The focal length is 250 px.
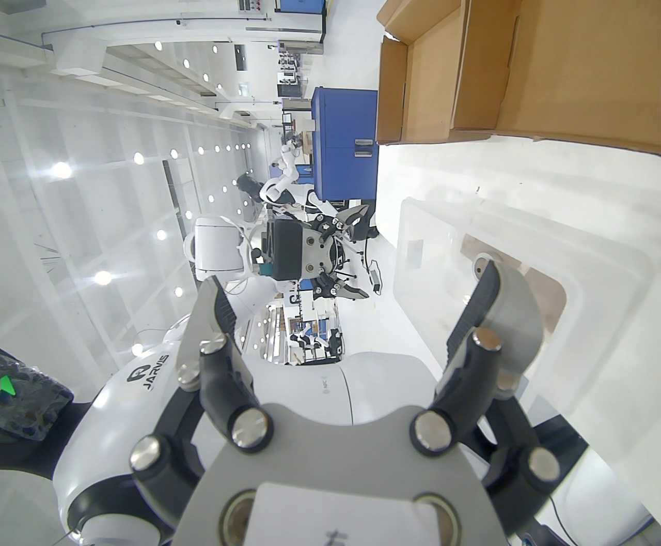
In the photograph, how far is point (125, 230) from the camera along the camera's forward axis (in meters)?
4.020

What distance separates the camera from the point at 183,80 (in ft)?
17.637

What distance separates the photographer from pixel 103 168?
3.631m

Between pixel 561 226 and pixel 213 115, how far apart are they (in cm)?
828.7

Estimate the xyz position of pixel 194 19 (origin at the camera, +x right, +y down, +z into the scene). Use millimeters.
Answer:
(-2291, -3793, 3608)

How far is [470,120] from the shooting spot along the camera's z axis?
31.9 cm

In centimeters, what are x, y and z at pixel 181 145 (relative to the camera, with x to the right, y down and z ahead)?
(-378.0, -273.7, 573.1)

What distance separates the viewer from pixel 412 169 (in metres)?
0.572

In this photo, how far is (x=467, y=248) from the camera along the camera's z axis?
40.7 cm

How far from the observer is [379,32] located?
2.376 metres

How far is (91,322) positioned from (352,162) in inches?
172.02

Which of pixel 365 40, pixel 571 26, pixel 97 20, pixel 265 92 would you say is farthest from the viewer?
pixel 265 92

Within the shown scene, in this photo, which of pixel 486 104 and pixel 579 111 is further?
pixel 486 104

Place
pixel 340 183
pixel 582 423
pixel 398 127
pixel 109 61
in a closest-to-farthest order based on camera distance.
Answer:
pixel 582 423
pixel 398 127
pixel 340 183
pixel 109 61

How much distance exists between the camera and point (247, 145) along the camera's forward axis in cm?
724.3

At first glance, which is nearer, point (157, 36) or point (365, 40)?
point (365, 40)

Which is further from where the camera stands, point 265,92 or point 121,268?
point 265,92

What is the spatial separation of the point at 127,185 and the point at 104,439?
5.316 meters

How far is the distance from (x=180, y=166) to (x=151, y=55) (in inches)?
84.51

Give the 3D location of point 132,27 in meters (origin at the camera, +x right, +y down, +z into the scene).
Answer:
(-3.106, -3.457, 3.285)

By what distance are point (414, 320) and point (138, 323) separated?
533.3 centimetres

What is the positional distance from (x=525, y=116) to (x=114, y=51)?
6193 millimetres

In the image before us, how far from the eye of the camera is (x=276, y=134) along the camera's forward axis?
702.8 centimetres
